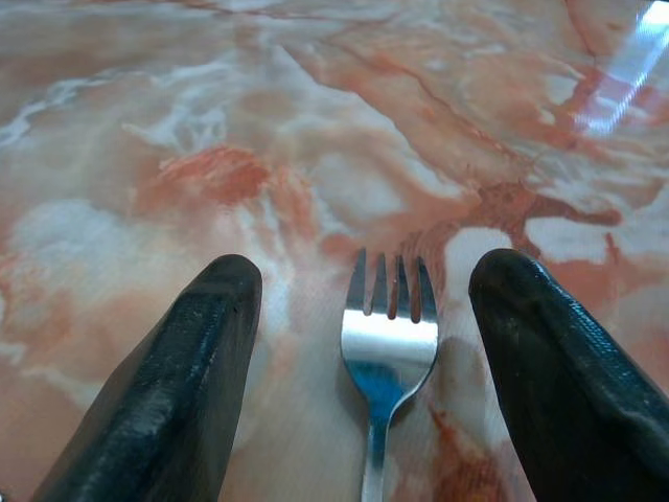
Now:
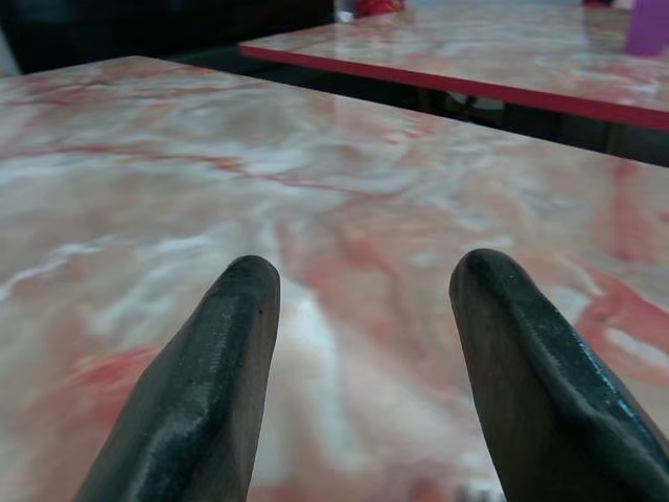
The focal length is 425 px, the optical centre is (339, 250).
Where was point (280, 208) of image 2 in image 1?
[281, 36]
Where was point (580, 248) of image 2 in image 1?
[558, 49]
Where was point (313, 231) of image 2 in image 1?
[325, 51]
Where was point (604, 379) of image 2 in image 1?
on the gripper
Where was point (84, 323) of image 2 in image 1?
[141, 137]
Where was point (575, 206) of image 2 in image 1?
[542, 21]
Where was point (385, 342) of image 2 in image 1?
[436, 120]
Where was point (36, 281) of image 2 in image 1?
[55, 112]
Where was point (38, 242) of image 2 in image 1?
[25, 80]
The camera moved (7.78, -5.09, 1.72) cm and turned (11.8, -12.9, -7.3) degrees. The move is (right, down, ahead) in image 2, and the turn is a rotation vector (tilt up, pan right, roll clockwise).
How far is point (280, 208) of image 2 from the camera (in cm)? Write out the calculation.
Same point in image 1: (281, 36)
Lens distortion: small
Without the rotation = (281, 36) rotated by (-11.8, 12.9, 7.3) degrees = (398, 137)
Parallax in x = 398 − 280 = 118 px
Pixels from centre = 398 − 339 = 59 px
Depth = (focal length × move right − pixels from centre × move ahead) / parallax = (425 × 7.78 − 59 × 1.72) / 118 = (3306.5 − 101.48) / 118 = 3205.02 / 118 = 27.2 cm
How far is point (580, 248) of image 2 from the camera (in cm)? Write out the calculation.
Same point in image 1: (558, 49)
Lens distortion: small
Without the rotation = (558, 49) rotated by (-11.8, 12.9, 7.3) degrees = (697, 162)
Parallax in x = 697 − 580 = 117 px
Pixels from centre = 697 − 339 = 358 px
Depth = (focal length × move right − pixels from centre × move ahead) / parallax = (425 × 7.78 − 358 × 1.72) / 117 = (3306.5 − 615.76) / 117 = 2690.74 / 117 = 23.0 cm
